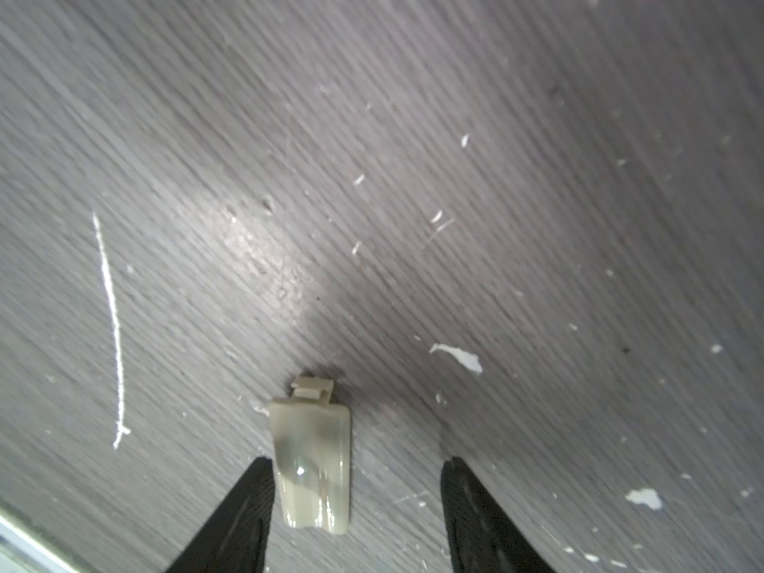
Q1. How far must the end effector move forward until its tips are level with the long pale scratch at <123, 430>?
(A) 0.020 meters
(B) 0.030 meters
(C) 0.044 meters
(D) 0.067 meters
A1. (A)

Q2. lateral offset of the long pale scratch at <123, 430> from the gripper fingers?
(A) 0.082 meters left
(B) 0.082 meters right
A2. (A)

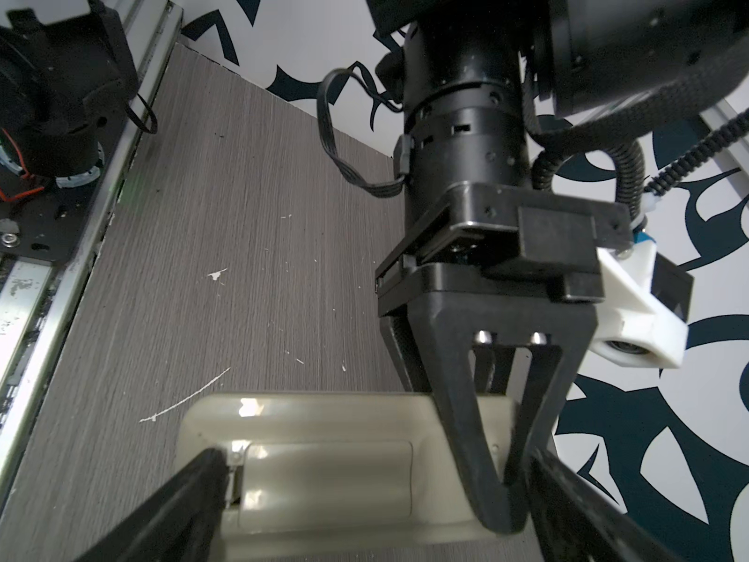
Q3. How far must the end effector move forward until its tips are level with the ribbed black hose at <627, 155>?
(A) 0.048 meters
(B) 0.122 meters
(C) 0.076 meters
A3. (C)

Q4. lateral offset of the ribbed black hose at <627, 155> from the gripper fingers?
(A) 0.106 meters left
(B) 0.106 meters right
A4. (B)

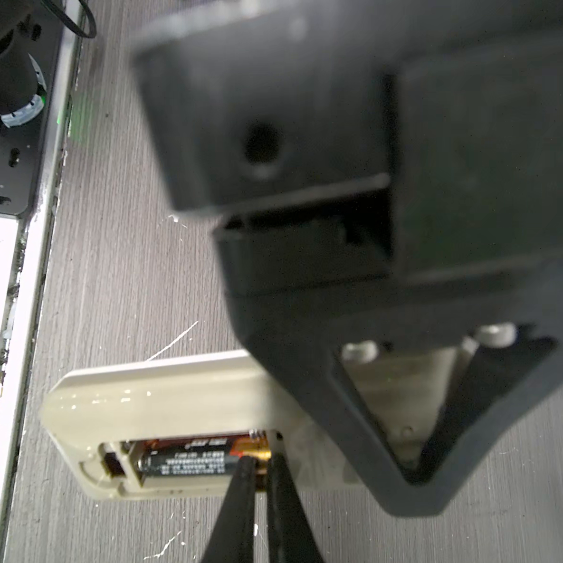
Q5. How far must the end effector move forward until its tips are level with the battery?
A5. 0.006 meters.

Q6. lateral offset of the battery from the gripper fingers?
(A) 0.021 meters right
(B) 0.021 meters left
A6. (B)

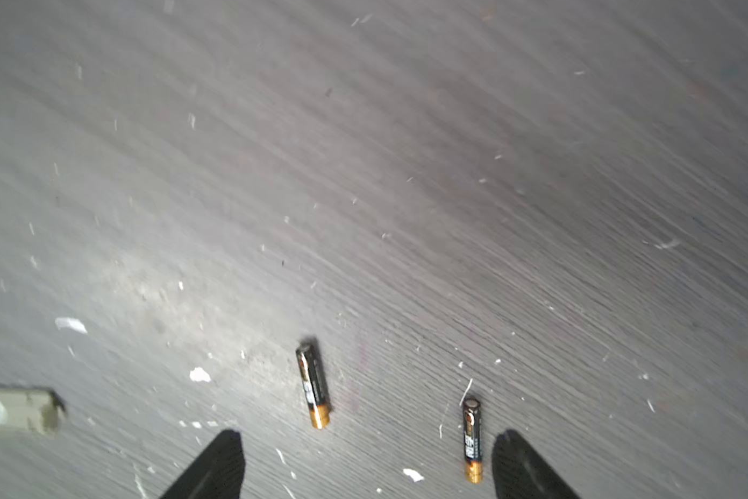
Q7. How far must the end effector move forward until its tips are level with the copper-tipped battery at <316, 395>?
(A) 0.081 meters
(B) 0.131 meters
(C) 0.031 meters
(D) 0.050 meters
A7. (A)

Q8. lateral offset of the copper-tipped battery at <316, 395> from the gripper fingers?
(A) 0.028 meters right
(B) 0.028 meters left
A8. (B)

